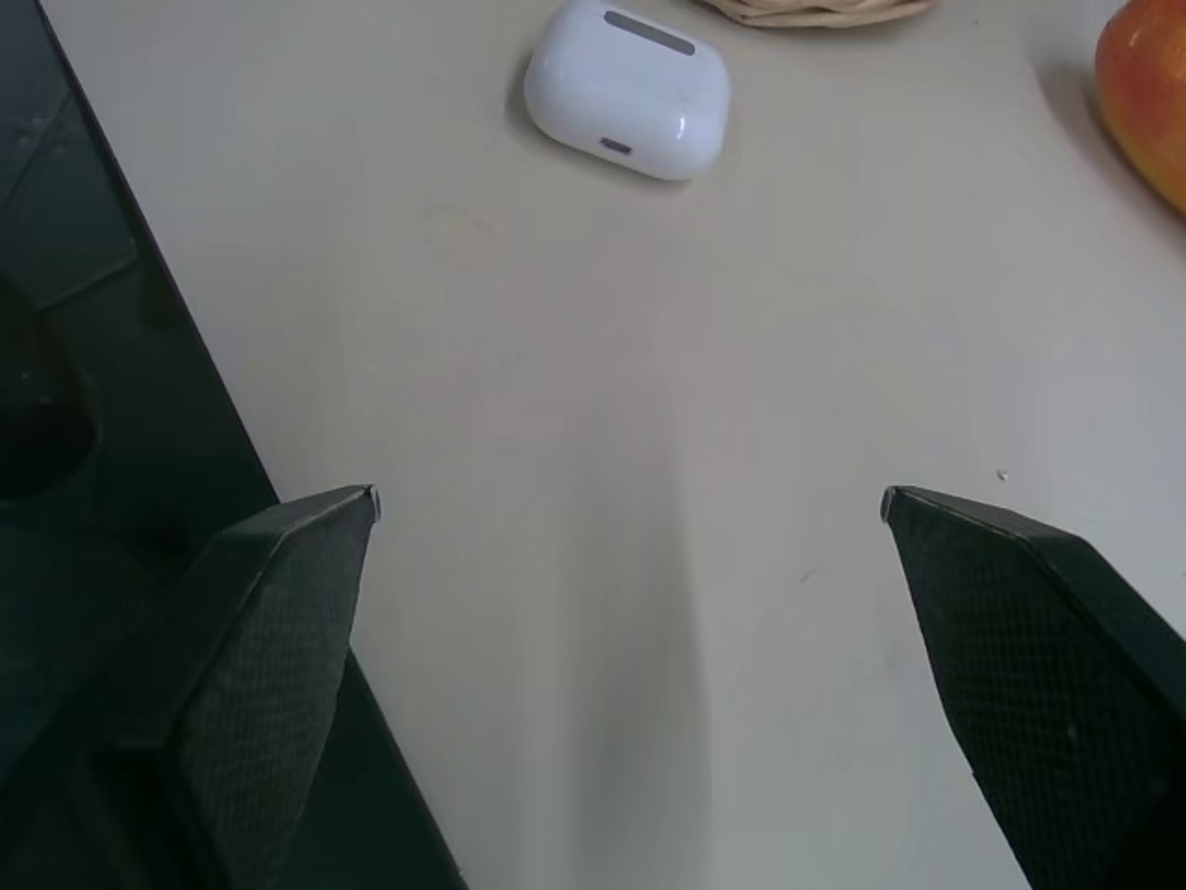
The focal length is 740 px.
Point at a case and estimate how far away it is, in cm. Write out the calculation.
Location: (627, 86)
Edges: (533, 50), (725, 131)
Span in pixels = √((725 - 533)² + (131 - 50)²) = 208 px
Physical span ≈ 5.8 cm
Depth = focal length × physical span / span in pixels = 740 × 5.8 / 208 = 20.6 cm
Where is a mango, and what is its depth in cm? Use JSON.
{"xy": [1146, 114], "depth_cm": 27.5}
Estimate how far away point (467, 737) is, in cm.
13.4
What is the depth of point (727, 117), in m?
0.233
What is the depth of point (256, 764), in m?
0.063
